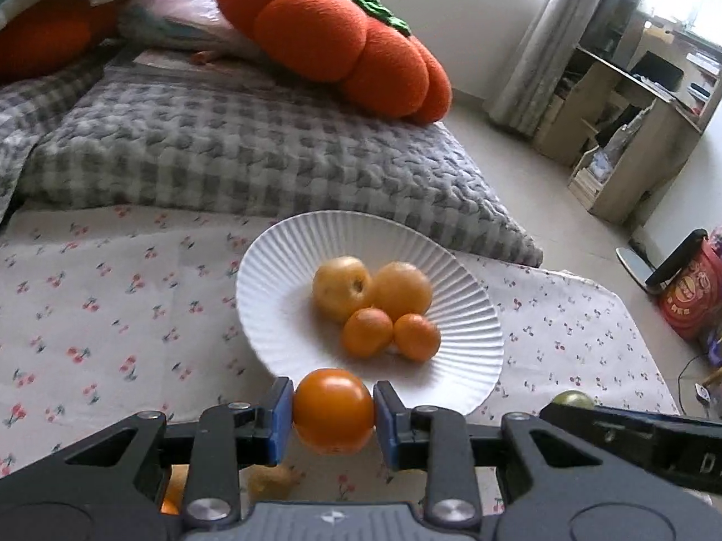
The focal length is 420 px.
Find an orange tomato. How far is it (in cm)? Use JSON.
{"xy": [334, 408], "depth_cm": 13.7}
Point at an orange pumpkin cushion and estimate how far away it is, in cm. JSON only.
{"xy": [334, 36], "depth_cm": 40.0}
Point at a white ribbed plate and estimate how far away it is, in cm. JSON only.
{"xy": [284, 269], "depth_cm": 32.5}
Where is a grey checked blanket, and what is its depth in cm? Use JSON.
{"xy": [234, 147], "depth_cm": 37.7}
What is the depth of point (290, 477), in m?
0.229
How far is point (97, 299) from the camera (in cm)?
29.1
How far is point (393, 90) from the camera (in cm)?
45.6
